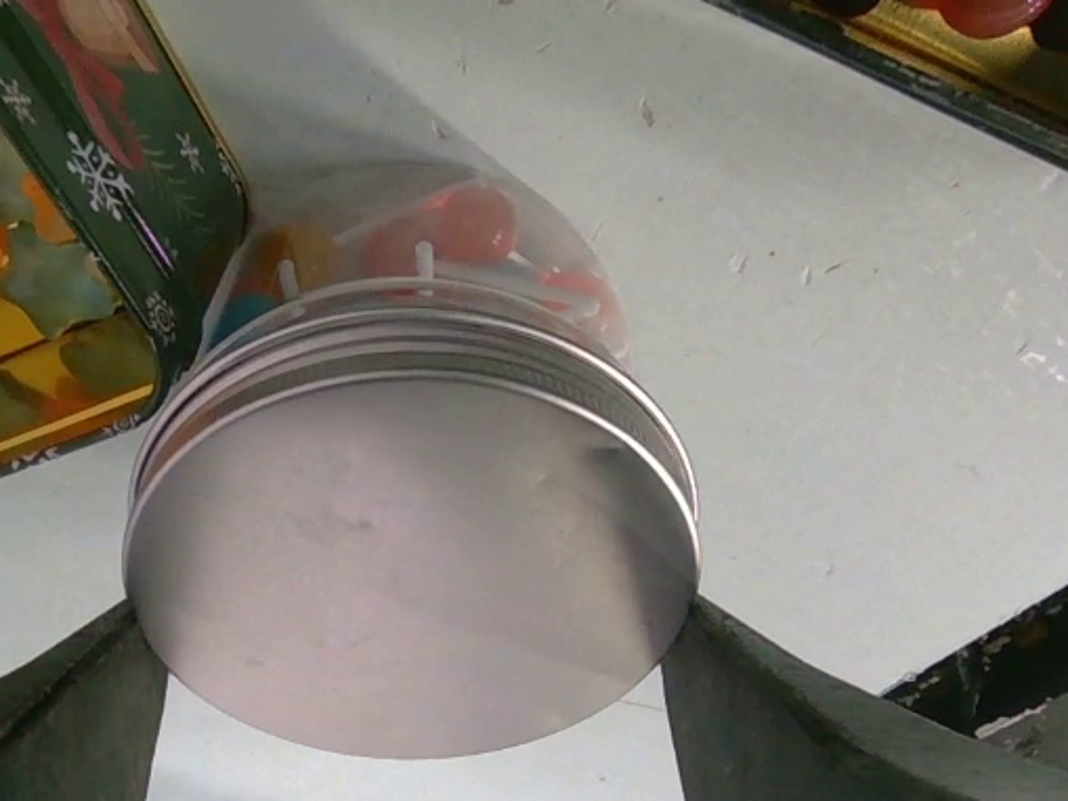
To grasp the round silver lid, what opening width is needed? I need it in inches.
about 3.0 in
